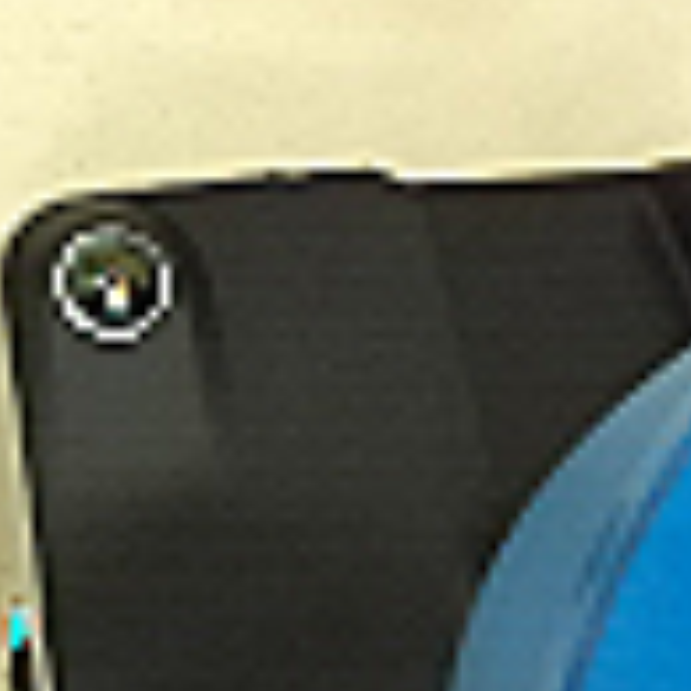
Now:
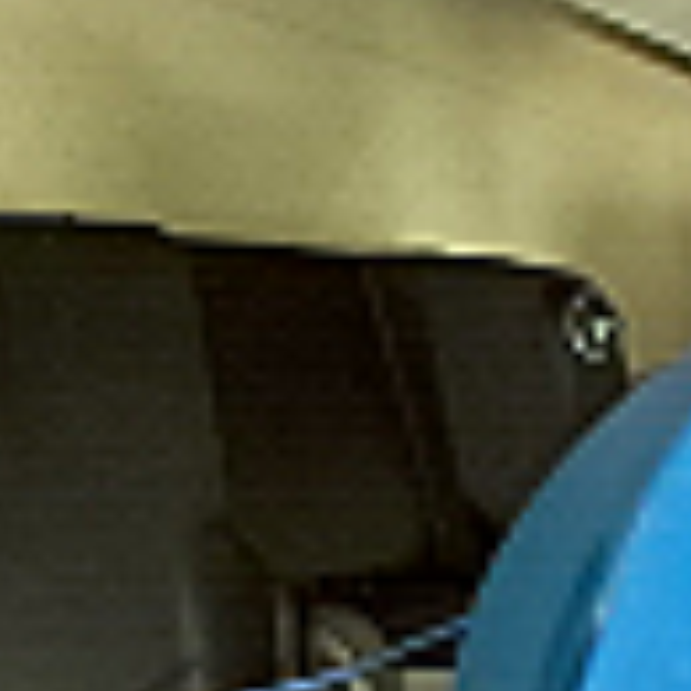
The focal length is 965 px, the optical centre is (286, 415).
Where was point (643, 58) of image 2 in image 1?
out of view
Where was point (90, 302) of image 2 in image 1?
[306, 265]
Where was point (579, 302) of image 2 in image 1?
out of view
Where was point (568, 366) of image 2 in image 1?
out of view
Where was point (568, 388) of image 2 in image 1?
out of view
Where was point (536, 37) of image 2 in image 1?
out of view
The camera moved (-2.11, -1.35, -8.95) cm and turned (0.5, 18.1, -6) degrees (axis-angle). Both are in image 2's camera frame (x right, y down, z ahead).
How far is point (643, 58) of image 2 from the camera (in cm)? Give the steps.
In image 1: out of view, so can't triangulate
Depth ~ 142.1 cm
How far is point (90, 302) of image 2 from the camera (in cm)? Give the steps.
In image 1: (306, 265)
Lens distortion: small
With the camera's turn undone = (306, 265) rotated by (-0.5, -18.1, 6) degrees = (10, 254)
Parallax in x = 10 - 90 = -80 px
Pixels from centre = 10 - 286 = -276 px
Depth = (focal length * move right - pixels from centre * move ahead) / parallax = (965 * (-2.11) - (-276) * (-8.95)) / (-80) = (-2036.15 - 2470.2) / (-80) = -4506.35 / (-80) = 56.3 cm
